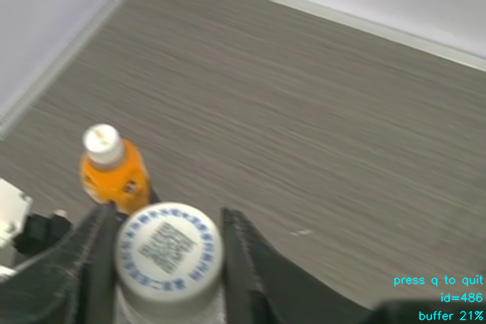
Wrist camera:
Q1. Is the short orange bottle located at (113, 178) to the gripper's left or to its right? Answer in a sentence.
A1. To line up with the short orange bottle located at (113, 178), the gripper must shift left.

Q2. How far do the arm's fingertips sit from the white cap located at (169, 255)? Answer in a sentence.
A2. The gap from the gripper tips to the white cap located at (169, 255) is around 23mm.

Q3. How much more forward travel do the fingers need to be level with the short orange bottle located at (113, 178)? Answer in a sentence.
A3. To be level with the short orange bottle located at (113, 178), the gripper must still advance 192mm.

